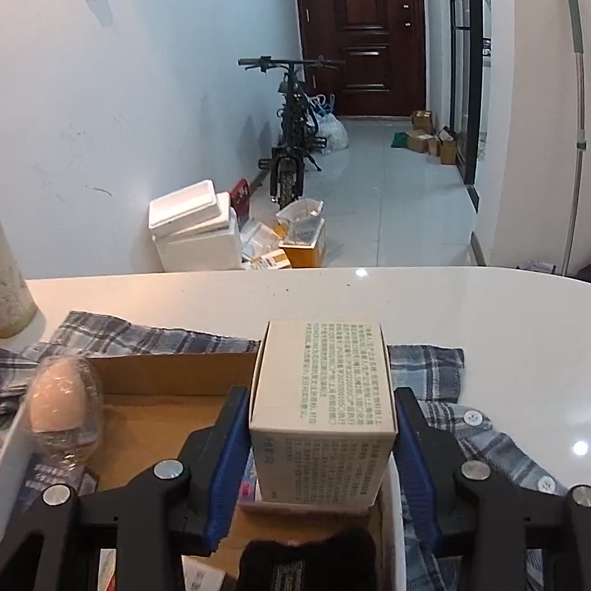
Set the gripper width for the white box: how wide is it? 4.1 centimeters.
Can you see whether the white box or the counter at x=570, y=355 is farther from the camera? The counter.
